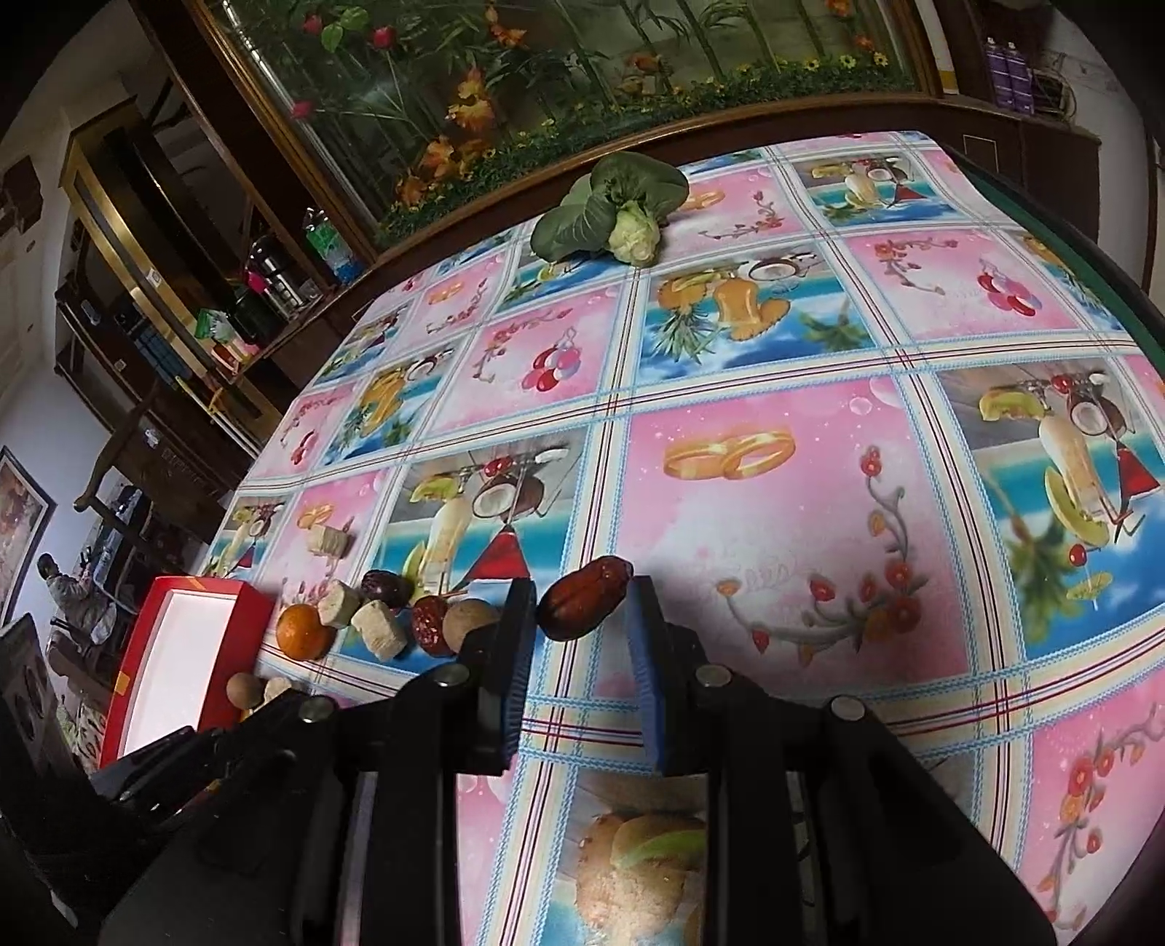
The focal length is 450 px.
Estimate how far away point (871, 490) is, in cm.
13.5
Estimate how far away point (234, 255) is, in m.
1.497
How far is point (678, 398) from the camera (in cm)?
20.4
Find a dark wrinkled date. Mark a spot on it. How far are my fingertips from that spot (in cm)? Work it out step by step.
Where the fingertips would meet: at (581, 603), depth ≈ 12.9 cm
Dark wrinkled date: at (584, 596), depth ≈ 11.9 cm
Ahead = object depth - fingertip depth = 11.9 - 12.9 = -1.0 cm
Right of the fingertips ≈ 0.1 cm
Down from the fingertips ≈ -0.5 cm
Straight-line distance = sqrt(ahead^2 + right^2 + down^2) = sqrt((-1.0)^2 + 0.1^2 + (-0.5)^2) = 1.1 cm
